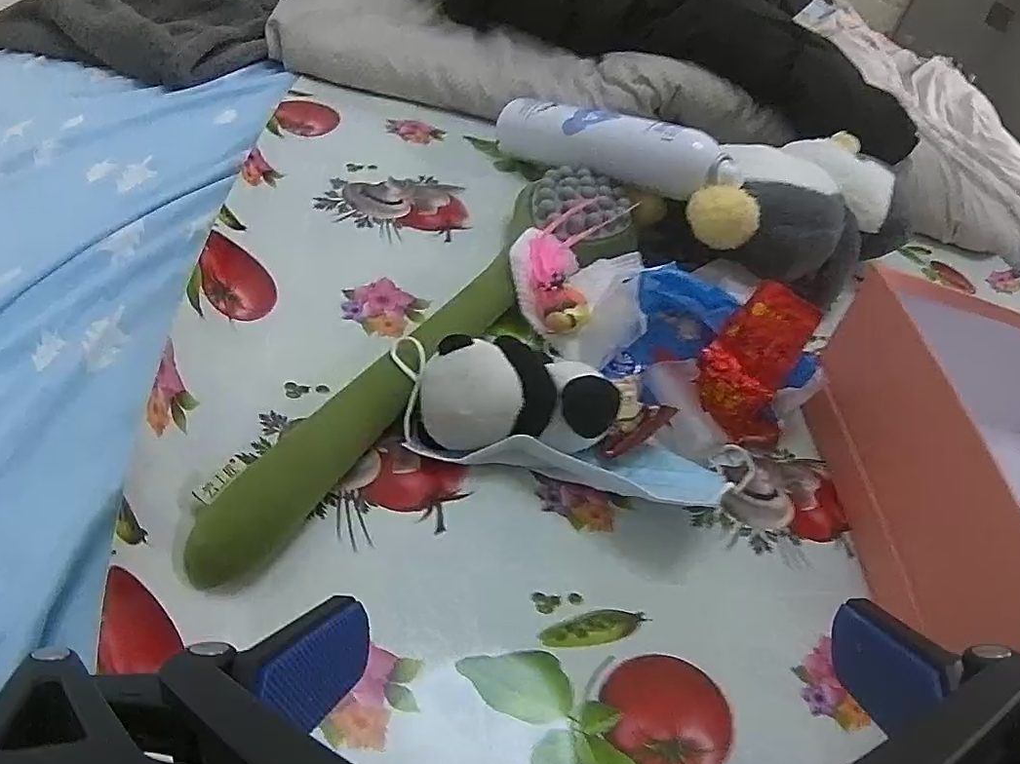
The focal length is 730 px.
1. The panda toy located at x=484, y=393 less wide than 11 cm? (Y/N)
Y.
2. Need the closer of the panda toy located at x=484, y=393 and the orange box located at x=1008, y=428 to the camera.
The panda toy is in front.
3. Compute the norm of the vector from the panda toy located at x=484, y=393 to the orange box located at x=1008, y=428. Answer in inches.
About 19.6 in, straight-line.
